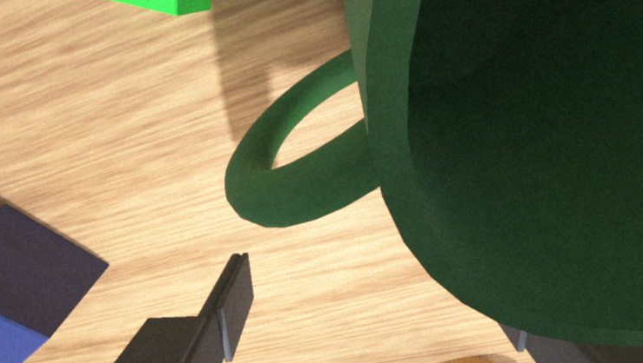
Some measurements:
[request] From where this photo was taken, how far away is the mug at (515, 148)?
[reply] 76 mm
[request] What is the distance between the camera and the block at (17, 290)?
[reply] 155 mm
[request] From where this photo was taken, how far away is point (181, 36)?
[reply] 128 mm
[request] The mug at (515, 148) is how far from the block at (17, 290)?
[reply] 211 mm
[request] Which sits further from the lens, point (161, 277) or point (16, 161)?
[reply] point (161, 277)
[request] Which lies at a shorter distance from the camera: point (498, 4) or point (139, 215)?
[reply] point (498, 4)
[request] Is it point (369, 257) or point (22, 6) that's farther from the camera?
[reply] point (369, 257)
